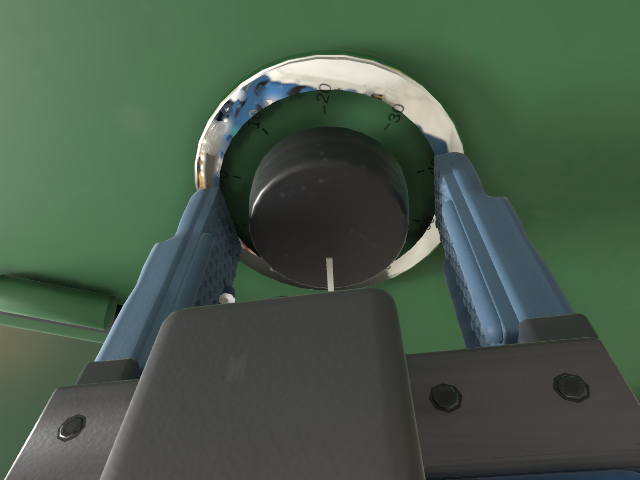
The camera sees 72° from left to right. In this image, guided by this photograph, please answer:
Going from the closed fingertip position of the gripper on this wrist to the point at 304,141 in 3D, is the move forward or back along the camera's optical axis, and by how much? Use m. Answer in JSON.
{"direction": "back", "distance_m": 0.020}

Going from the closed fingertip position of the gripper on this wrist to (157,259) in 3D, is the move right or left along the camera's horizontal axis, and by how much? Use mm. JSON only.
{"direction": "left", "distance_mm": 49}

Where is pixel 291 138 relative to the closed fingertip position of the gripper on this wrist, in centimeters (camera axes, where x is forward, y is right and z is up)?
(-1.4, -1.3, 2.0)

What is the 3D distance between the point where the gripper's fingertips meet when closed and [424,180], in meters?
0.04

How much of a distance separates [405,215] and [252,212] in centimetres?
4.9

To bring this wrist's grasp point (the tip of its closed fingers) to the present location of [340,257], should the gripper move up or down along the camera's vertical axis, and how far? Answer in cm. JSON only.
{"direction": "down", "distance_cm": 1.9}

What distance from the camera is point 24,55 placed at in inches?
5.46

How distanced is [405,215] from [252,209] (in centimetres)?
4.9

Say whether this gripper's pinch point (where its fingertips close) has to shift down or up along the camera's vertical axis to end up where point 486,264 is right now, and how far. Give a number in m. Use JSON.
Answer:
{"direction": "down", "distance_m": 0.018}

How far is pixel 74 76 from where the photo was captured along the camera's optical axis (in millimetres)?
142

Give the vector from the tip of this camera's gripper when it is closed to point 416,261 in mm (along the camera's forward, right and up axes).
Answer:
(23, 36, -21)

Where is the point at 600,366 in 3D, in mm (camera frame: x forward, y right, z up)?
(65, 42, -19)

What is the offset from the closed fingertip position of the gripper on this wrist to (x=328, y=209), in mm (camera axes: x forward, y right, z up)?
(-19, -1, -3)

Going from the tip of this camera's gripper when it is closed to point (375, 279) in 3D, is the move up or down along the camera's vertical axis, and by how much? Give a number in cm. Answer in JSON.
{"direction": "down", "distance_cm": 2.9}

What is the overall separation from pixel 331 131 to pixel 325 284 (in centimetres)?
5.4

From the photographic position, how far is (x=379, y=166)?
0.443 feet

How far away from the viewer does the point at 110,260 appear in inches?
7.51

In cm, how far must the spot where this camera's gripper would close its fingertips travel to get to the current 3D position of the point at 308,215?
2.0

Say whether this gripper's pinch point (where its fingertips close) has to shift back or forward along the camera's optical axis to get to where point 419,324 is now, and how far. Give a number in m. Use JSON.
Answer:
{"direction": "forward", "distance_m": 0.053}

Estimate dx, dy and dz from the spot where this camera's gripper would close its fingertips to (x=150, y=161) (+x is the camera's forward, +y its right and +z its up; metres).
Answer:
(0.003, -0.065, 0.016)
